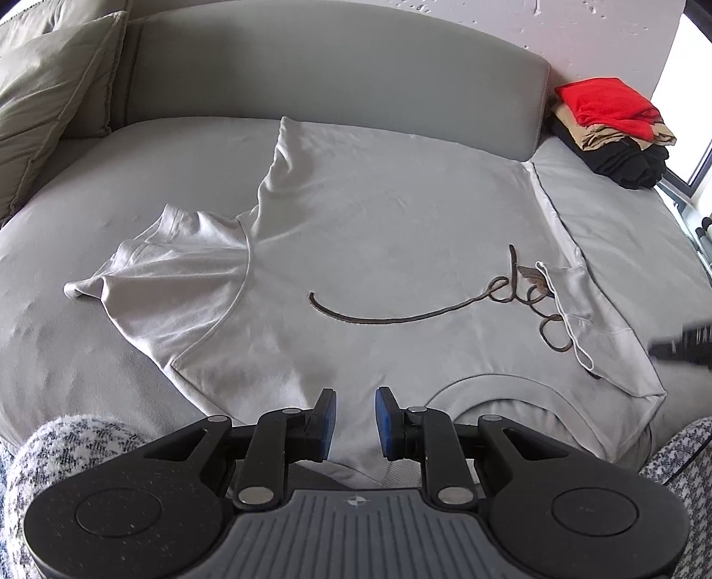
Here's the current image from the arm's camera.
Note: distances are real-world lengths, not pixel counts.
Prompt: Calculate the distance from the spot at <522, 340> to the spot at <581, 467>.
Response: The Euclidean distance from the spot at <522, 340> to the spot at <581, 467> measures 8.8 inches.

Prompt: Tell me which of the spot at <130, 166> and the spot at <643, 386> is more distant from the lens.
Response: Ranking the spot at <130, 166> and the spot at <643, 386> by depth, the farther comes out as the spot at <130, 166>.

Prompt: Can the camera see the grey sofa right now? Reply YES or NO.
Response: YES

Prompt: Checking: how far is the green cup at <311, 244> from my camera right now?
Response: I can't find the green cup in this picture.

